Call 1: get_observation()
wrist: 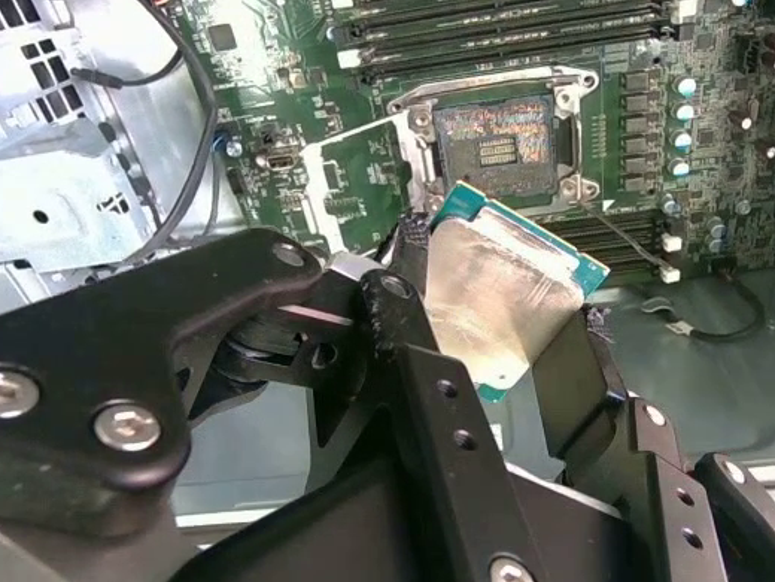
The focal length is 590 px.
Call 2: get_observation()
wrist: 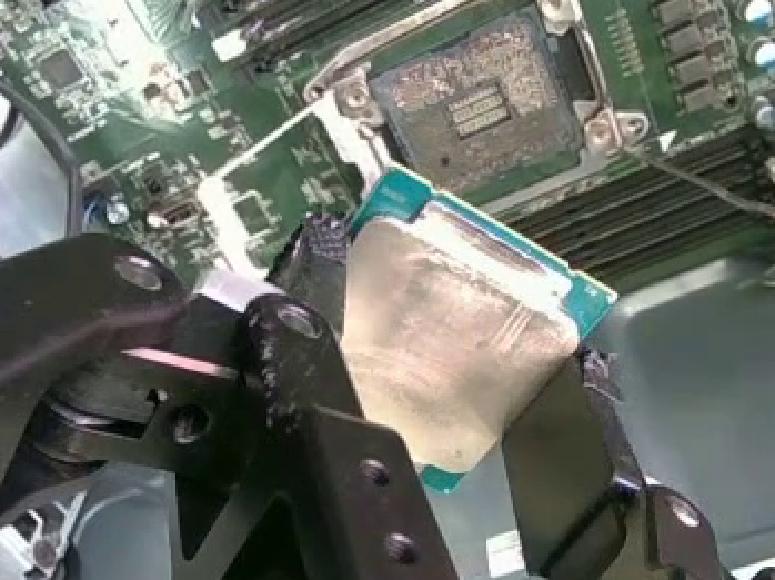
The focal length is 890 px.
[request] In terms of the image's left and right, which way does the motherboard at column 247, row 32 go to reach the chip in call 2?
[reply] right
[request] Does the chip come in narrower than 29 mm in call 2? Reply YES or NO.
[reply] NO
